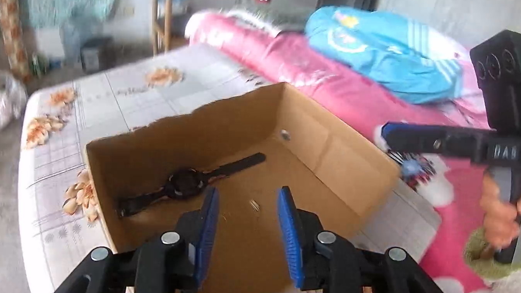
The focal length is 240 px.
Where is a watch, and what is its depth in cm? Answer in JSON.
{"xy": [185, 183], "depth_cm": 31.4}
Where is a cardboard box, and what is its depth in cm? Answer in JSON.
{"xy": [344, 160], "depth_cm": 31.7}
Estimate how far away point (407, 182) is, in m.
0.378
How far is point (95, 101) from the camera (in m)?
0.453
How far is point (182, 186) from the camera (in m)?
0.309
